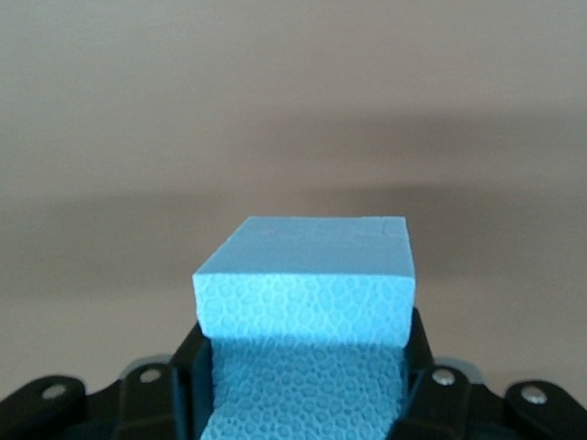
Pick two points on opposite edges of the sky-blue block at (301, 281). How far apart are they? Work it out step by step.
Real span ≈ 5.7 cm
Endpoints: (193, 281), (413, 281)
Span in pixels = 413 - 193 = 220 px
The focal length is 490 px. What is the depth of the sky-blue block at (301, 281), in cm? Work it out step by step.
Depth = focal length · real span / span in pixels = 490 · 5.7 / 220 = 12.7 cm
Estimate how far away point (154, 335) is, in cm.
33.2
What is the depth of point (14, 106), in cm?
29.2
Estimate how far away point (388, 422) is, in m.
0.130
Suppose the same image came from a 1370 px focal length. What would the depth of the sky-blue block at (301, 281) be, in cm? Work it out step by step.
Depth = focal length · real span / span in pixels = 1370 · 5.7 / 220 = 35.5 cm
